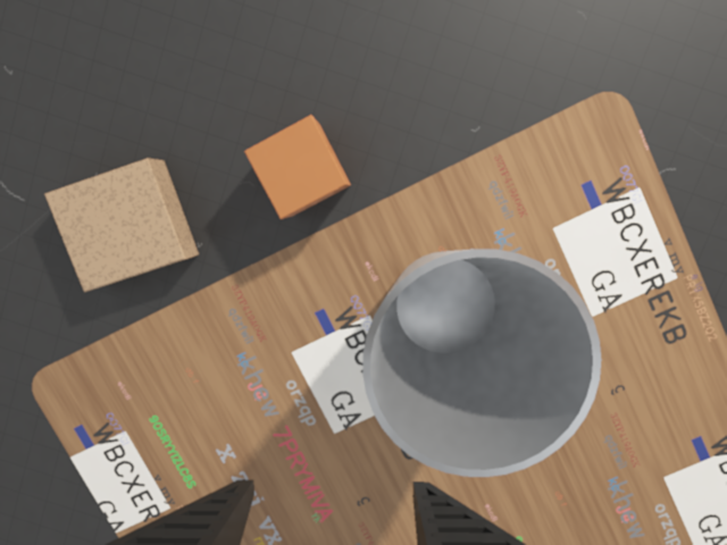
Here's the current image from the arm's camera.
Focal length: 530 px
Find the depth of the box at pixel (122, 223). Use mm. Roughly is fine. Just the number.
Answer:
287
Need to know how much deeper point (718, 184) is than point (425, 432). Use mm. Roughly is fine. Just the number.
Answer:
73
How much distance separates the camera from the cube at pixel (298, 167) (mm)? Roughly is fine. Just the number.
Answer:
265
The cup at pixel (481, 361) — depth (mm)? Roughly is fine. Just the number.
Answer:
288
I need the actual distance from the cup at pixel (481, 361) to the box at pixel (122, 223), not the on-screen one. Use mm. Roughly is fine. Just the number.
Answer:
208
